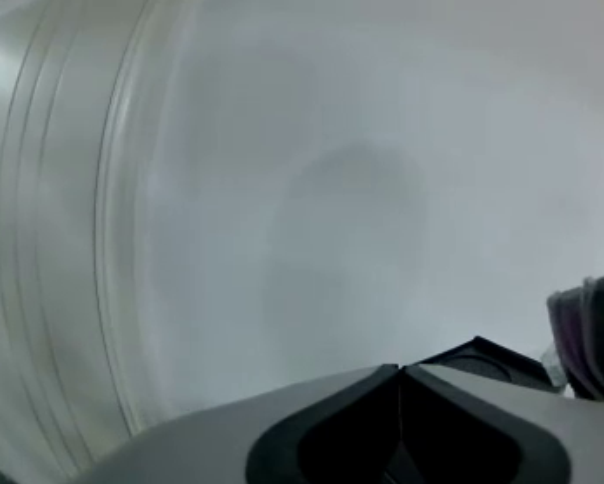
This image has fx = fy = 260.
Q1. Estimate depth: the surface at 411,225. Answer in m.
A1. 0.355

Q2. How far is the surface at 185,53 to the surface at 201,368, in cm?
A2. 47.1

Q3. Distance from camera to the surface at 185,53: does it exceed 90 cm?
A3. no

